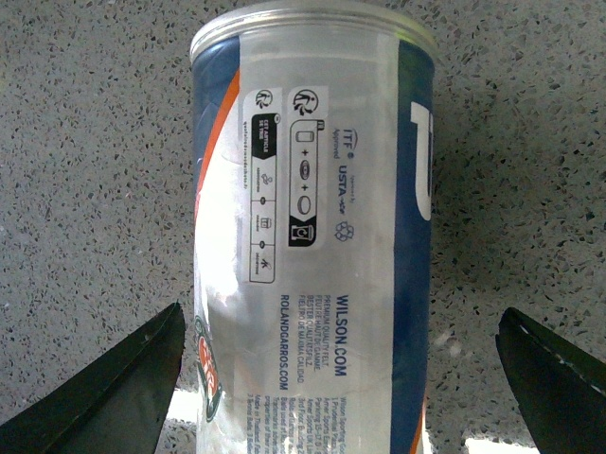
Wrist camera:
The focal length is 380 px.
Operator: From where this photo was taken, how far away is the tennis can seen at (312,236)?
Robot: roughly 0.084 m
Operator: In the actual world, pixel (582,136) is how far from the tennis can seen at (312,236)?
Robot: roughly 0.113 m
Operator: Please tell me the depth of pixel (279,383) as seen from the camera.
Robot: roughly 0.086 m
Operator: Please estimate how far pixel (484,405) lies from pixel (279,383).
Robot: roughly 0.098 m
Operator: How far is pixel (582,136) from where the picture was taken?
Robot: roughly 0.131 m
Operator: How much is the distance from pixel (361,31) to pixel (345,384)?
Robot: roughly 0.079 m
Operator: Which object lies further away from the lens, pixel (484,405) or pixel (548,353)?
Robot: pixel (484,405)
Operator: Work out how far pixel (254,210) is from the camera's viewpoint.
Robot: roughly 0.086 m
